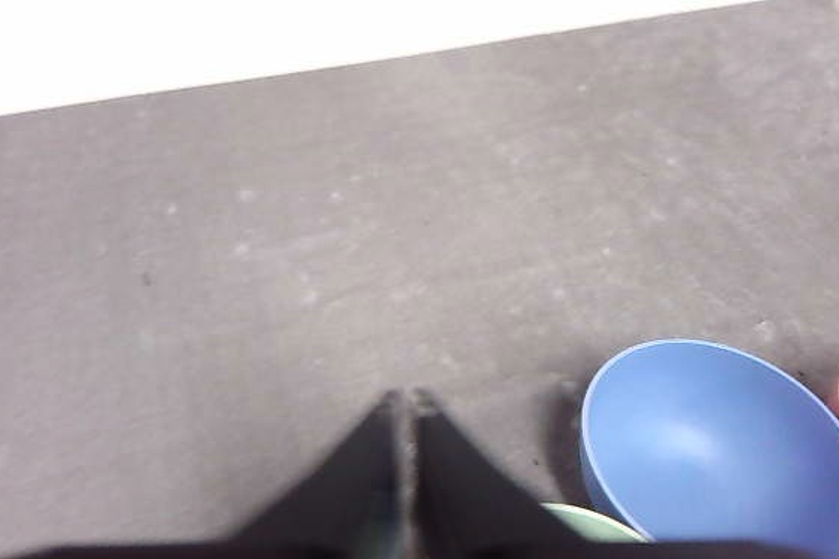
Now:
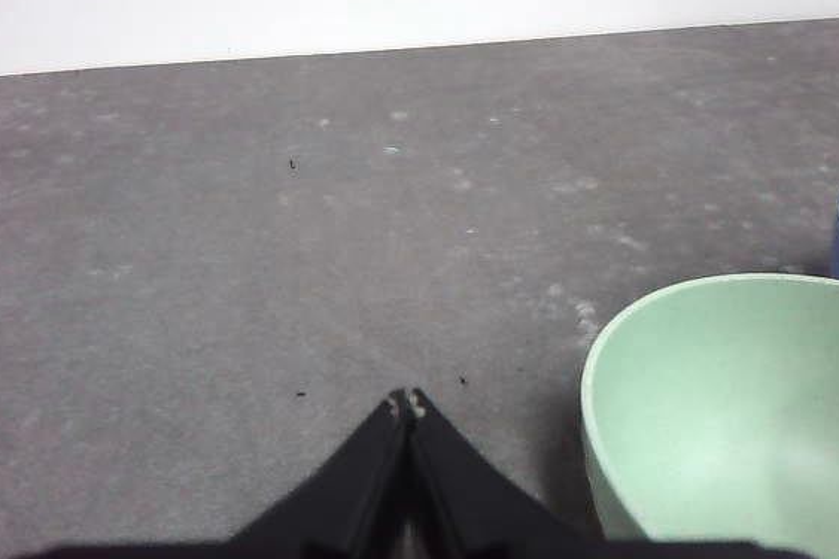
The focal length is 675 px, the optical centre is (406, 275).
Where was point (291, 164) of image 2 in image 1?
[146, 280]
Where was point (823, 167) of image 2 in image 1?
[606, 249]
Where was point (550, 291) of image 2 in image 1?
hidden
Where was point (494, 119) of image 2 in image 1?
[336, 195]
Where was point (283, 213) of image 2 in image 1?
[147, 354]
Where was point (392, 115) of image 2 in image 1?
[240, 194]
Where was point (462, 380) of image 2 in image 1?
hidden
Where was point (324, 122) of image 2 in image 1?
[172, 210]
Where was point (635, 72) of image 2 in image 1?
[463, 115]
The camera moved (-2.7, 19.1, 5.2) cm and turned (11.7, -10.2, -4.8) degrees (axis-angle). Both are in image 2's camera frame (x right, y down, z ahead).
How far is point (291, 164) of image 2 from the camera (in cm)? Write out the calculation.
Match in image 1: (146, 280)
Lens distortion: small
Without the rotation = (146, 280) rotated by (-11.7, 10.2, 4.8) degrees = (268, 400)
Shift in y = 400 - 164 = 236 px
Pixels from centre = 400 - 275 = 125 px
Depth = (focal length * move down - pixels from centre * move ahead) / shift = (675 * 19.1 - 125 * 5.2) / 236 = (12892.5 - 650) / 236 = 12242.5 / 236 = 51.9 cm
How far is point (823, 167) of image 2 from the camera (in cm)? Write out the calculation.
Match in image 1: (606, 249)
Lens distortion: small
Without the rotation = (606, 249) rotated by (-11.7, 10.2, 4.8) degrees = (746, 415)
Shift in y = 415 - 167 = 248 px
Pixels from centre = 415 - 275 = 140 px
Depth = (focal length * move down - pixels from centre * move ahead) / shift = (675 * 19.1 - 140 * 5.2) / 248 = (12892.5 - 728) / 248 = 12164.5 / 248 = 49.1 cm
